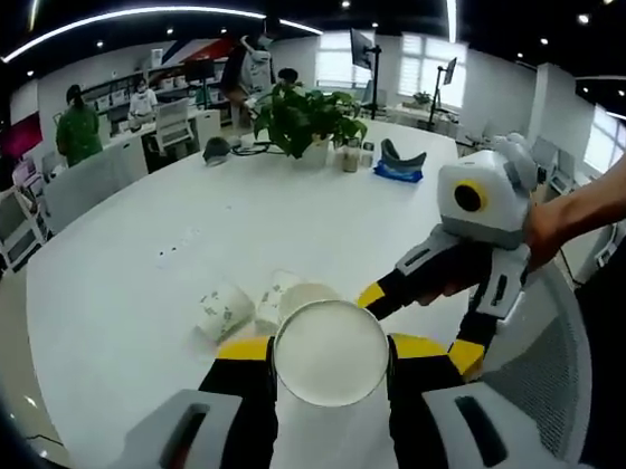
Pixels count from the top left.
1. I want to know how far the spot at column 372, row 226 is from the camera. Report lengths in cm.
About 55.2 cm.
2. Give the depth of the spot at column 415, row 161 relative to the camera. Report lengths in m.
About 0.720 m.
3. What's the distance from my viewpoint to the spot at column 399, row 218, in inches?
About 22.9 in.
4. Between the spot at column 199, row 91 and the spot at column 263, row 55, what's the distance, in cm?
About 272.6 cm.
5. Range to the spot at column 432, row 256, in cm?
About 18.3 cm.
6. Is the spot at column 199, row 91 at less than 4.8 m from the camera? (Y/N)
Y.
